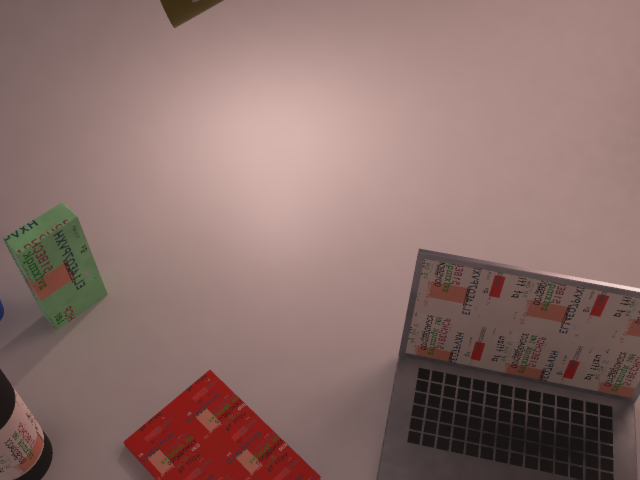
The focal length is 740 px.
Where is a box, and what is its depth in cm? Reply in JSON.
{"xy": [57, 265], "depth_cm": 99.9}
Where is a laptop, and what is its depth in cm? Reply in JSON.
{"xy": [513, 376], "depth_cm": 102.5}
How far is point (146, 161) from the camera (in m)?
1.29
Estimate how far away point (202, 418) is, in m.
0.99
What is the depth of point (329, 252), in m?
1.17
